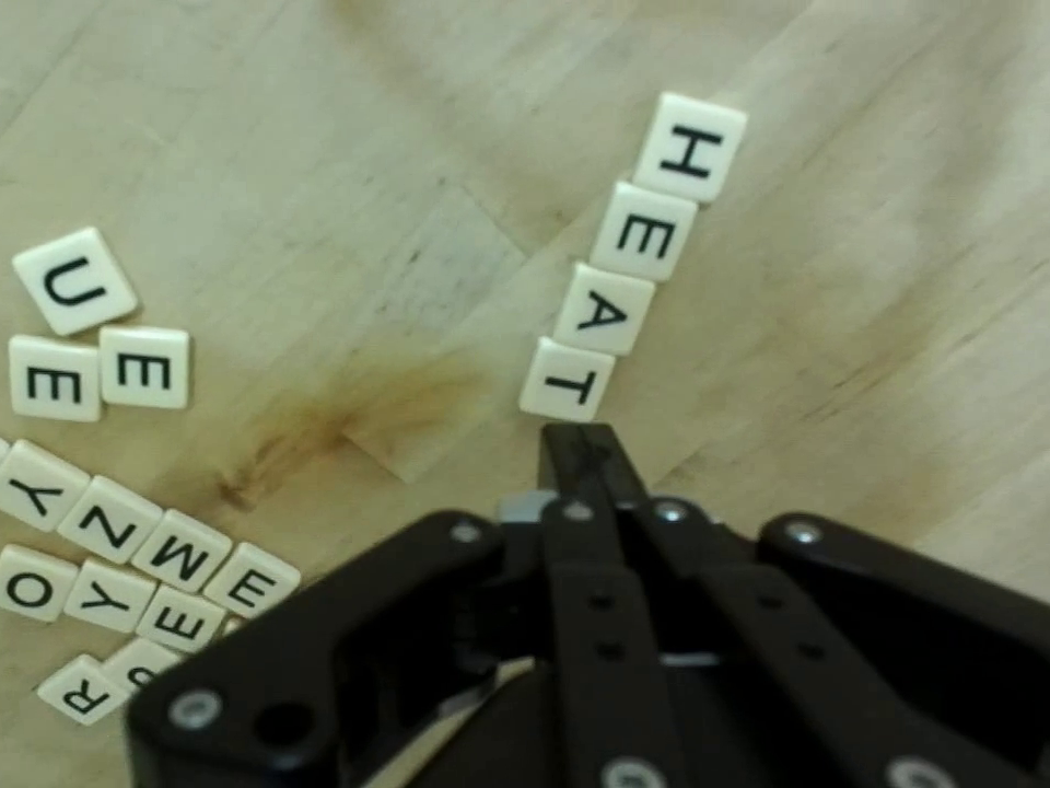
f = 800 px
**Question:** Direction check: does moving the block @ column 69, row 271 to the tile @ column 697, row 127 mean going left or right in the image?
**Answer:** right

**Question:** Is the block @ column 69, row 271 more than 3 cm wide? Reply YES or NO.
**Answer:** NO

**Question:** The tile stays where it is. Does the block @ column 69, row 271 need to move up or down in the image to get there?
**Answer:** up

